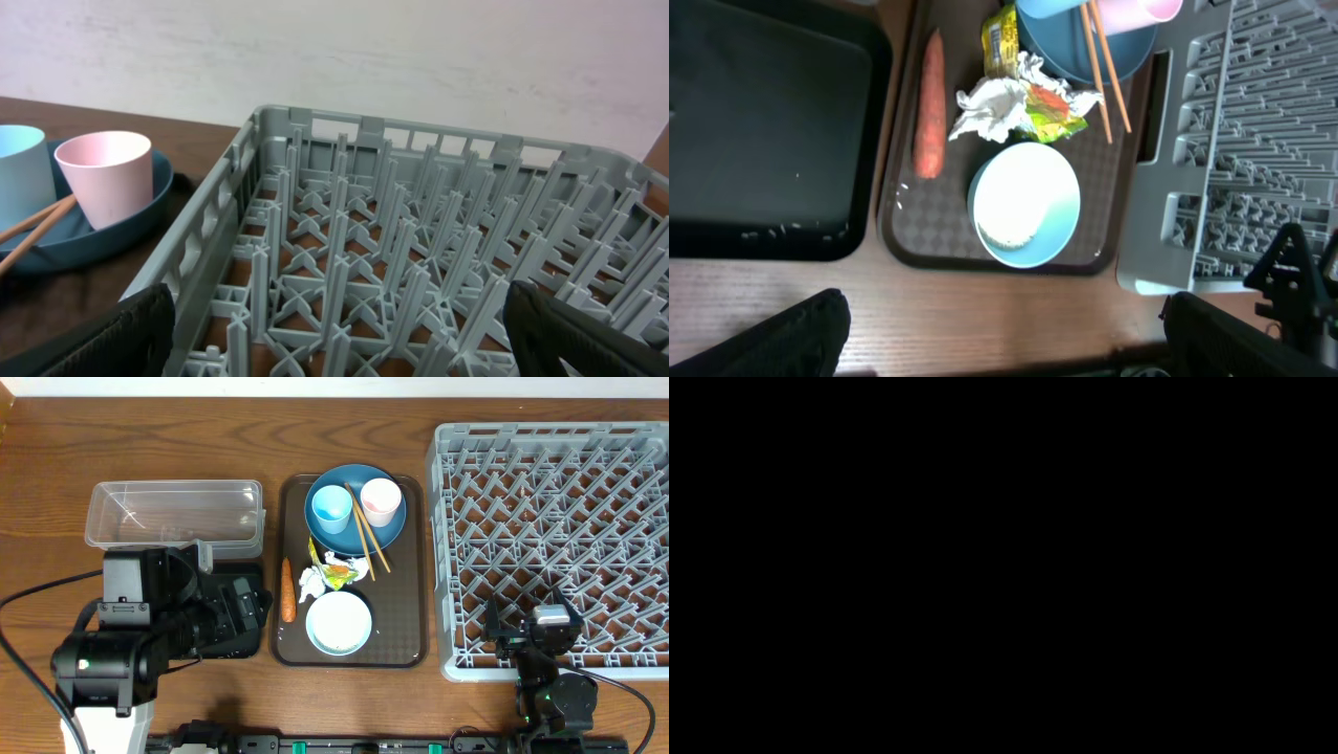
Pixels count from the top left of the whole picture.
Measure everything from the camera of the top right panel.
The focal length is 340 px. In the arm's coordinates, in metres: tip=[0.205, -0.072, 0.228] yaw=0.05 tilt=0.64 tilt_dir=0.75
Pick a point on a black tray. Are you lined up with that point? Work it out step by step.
Black tray: at (763, 125)
Where the gripper would land, going straight down: (871, 212)
Error right in the image ≈ -0.078 m
Error up in the image ≈ 0.071 m
Image right, in the arm's axes = (cos(yaw), sin(yaw)) = (cos(0.05), sin(0.05)) = (0.999, 0.050)
Image up, in the arm's axes = (-sin(yaw), cos(yaw)) = (-0.050, 0.999)
Move = error right * image right + error up * image up = -0.078 * (0.999, 0.050) + 0.071 * (-0.050, 0.999) = (-0.081, 0.067) m
Target = tip + move = (0.205, -0.072) + (-0.081, 0.067) = (0.124, -0.005) m
Length of the move = sqrt((-0.081)^2 + 0.067^2) = 0.105 m
Lined up (within 0.02 m)? 0.105 >= 0.02, so no
